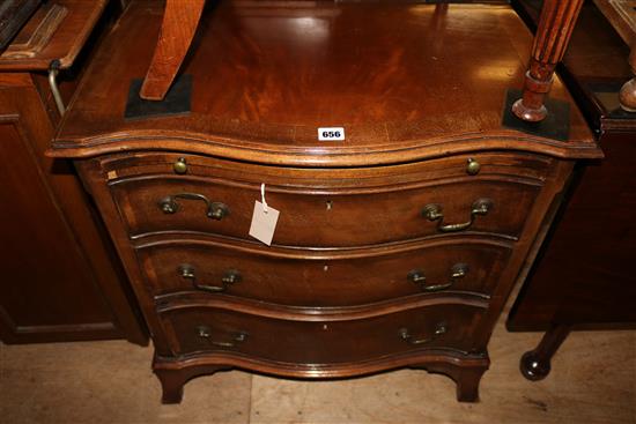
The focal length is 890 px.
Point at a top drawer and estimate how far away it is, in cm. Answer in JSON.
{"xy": [330, 199], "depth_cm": 137.3}
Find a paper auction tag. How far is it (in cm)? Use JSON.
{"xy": [264, 222], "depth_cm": 139.6}
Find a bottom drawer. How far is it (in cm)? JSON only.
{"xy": [322, 334], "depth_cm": 161.0}
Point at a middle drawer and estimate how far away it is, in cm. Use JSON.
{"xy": [324, 269], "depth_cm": 148.7}
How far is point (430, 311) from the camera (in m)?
1.59
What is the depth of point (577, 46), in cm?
154.1
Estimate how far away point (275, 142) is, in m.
1.30
